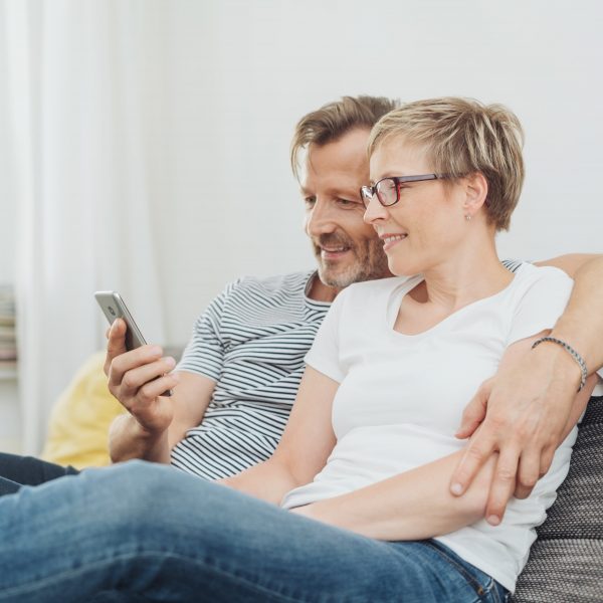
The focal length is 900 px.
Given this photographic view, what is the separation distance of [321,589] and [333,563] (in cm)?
3

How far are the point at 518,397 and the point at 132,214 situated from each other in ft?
7.24

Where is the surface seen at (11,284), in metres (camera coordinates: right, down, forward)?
(-0.98, -0.06, 3.03)

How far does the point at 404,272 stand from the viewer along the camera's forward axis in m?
1.49

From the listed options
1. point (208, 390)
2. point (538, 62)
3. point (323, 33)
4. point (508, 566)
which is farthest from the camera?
point (323, 33)

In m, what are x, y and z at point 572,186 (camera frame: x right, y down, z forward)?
(0.68, -0.29, 2.24)

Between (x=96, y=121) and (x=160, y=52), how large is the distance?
0.35 meters

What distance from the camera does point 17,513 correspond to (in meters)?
0.95

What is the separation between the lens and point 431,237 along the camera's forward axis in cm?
146

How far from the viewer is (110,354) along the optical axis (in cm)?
154

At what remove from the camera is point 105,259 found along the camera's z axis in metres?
3.12

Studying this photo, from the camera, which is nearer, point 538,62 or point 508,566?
point 508,566

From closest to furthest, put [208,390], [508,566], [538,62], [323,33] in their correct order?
[508,566] → [208,390] → [538,62] → [323,33]

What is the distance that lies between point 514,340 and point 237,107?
1936mm

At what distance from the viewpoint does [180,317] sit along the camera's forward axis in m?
3.29

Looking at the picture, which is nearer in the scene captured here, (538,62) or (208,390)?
(208,390)

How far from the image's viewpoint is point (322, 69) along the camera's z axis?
9.08 feet

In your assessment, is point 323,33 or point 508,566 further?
point 323,33

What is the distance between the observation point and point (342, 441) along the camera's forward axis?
142 cm

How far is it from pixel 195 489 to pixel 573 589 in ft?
1.93

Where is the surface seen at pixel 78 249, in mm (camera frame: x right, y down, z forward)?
(-764, -178, 3078)

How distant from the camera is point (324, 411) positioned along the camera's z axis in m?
1.53

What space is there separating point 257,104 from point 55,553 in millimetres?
2260
